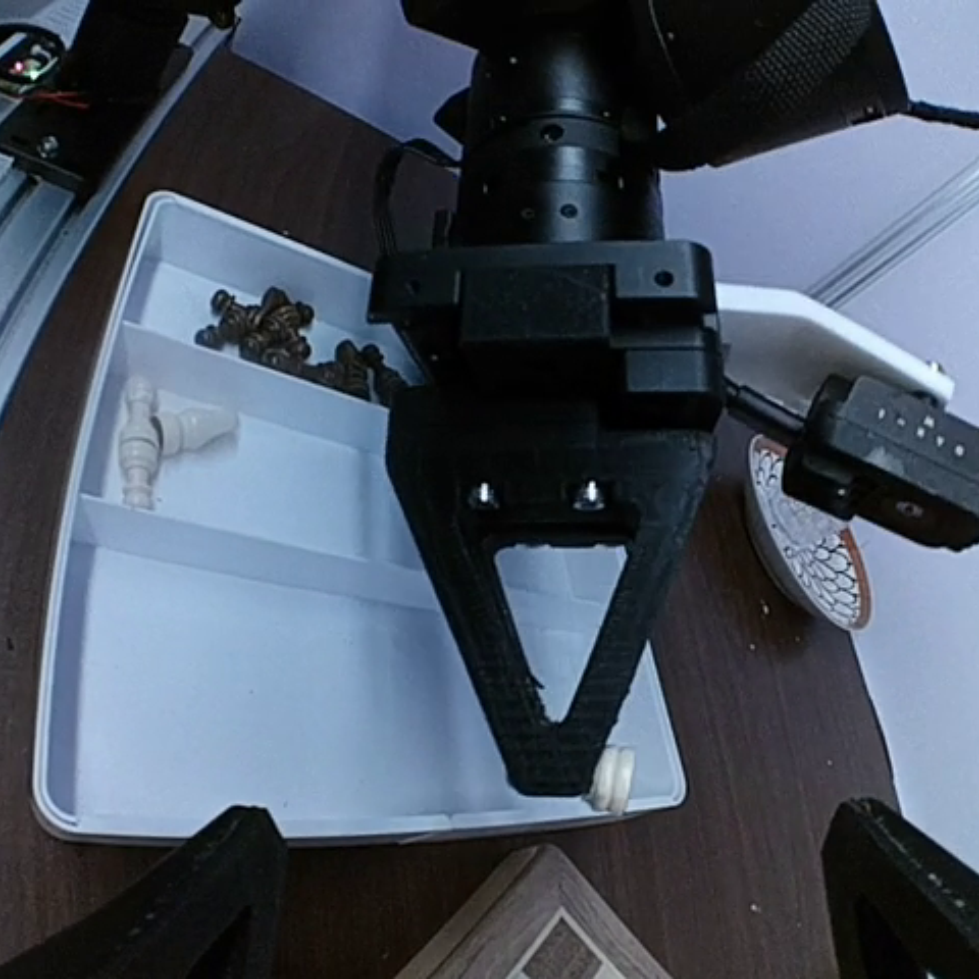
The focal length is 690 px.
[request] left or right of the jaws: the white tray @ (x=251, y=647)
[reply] left
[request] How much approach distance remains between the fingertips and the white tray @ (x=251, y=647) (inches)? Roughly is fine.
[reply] approximately 5 in
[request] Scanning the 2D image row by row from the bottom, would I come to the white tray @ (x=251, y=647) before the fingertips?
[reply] no
